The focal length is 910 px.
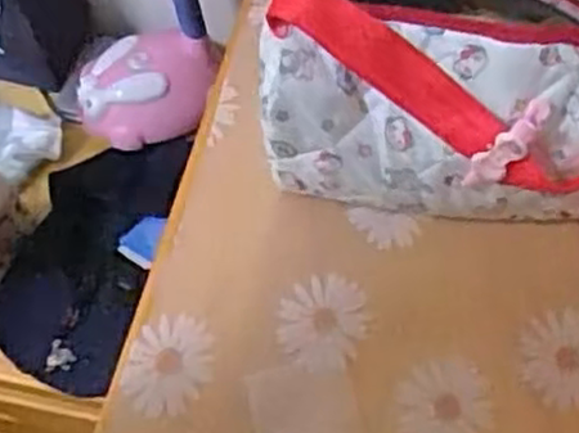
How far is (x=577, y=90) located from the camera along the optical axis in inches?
18.16

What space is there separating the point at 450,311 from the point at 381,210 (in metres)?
0.082

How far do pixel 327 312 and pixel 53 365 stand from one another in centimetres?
33.9

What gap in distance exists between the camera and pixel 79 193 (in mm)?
876

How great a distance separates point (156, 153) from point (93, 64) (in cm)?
10.0

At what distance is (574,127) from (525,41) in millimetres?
53

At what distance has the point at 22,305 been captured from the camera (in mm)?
835

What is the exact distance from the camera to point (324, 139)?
0.509 m

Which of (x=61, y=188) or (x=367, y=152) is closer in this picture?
(x=367, y=152)

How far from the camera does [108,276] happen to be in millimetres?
842

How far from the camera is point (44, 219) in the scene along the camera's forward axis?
2.852 feet

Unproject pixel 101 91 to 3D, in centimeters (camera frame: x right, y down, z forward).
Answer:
(-17.0, -11.5, 85.7)

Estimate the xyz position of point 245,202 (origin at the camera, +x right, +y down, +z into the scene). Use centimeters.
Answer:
(-3.3, -1.1, 71.7)

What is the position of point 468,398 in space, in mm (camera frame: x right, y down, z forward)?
(102, 104, 512)

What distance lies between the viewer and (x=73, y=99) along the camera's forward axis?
88.8 cm

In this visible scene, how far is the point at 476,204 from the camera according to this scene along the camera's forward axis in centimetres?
52.8

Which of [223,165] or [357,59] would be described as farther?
[223,165]

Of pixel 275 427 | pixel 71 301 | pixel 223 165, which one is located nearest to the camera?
pixel 275 427

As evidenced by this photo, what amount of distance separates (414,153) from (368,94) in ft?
0.141

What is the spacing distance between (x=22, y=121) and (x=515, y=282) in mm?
556

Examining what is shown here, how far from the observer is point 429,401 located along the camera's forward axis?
51.0 cm

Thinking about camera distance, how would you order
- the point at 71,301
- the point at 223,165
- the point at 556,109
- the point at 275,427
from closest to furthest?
the point at 556,109 → the point at 275,427 → the point at 223,165 → the point at 71,301

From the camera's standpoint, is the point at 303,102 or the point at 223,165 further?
the point at 223,165
